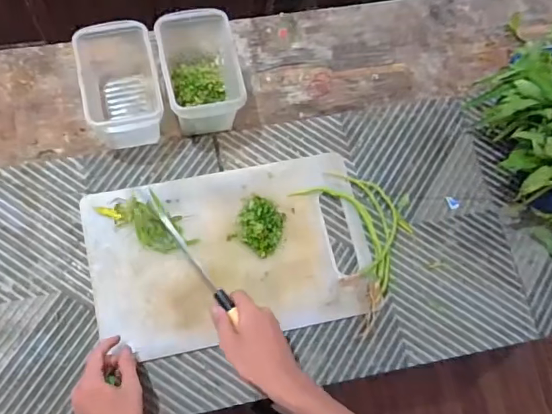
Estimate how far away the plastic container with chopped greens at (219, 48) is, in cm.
69.2
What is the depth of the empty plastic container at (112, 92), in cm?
67.5
